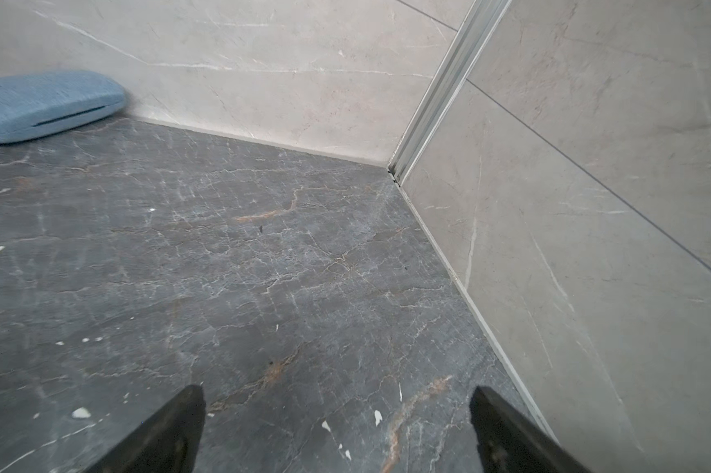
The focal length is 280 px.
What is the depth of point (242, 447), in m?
0.190
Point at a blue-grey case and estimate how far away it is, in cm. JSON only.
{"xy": [17, 108], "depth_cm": 26.4}
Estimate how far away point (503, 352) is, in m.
0.391
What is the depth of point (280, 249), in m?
0.316
